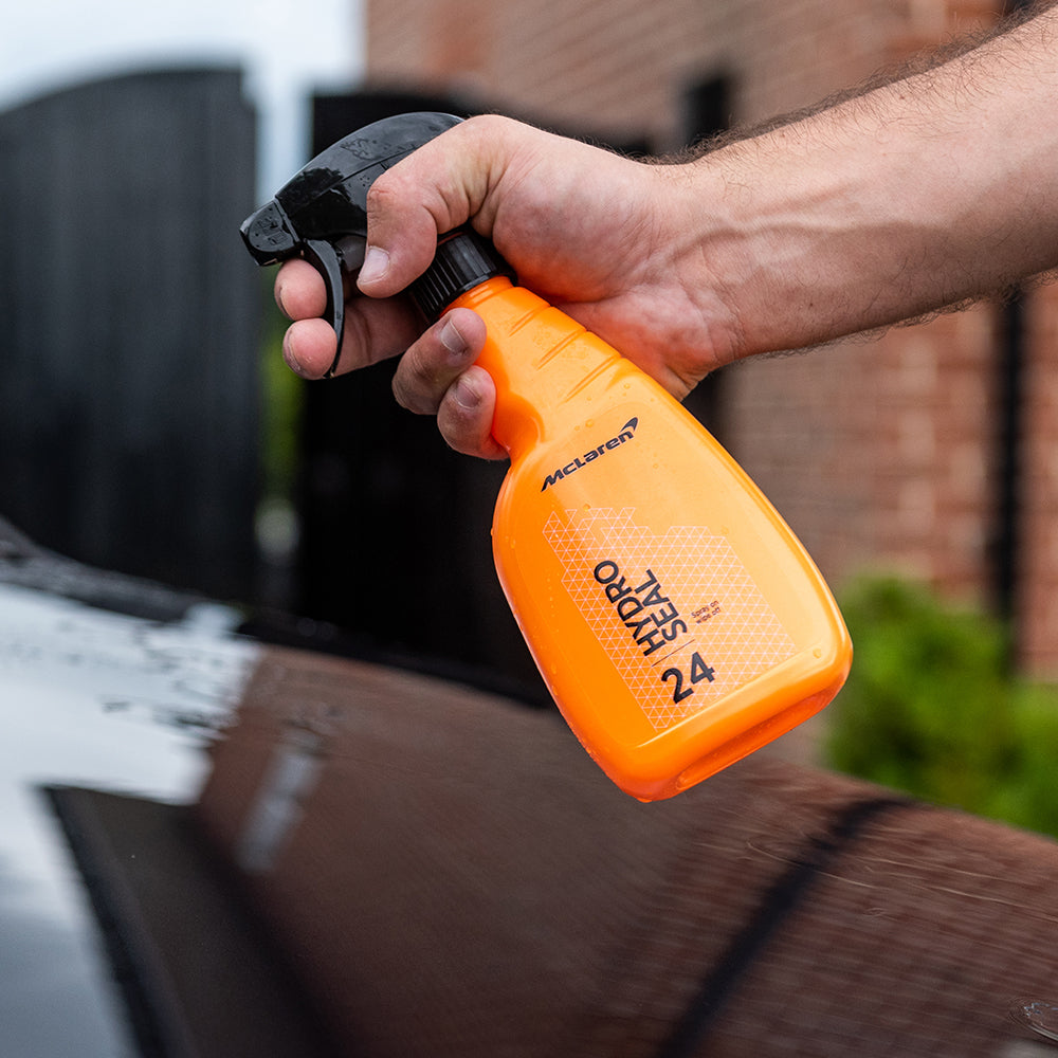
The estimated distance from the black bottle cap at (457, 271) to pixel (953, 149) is 17.3 cm.
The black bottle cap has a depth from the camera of 62.7 cm.
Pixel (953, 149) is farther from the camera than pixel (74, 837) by 9.7 cm.
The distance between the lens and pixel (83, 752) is 57.8 cm.
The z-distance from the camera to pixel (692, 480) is 58.3 cm.
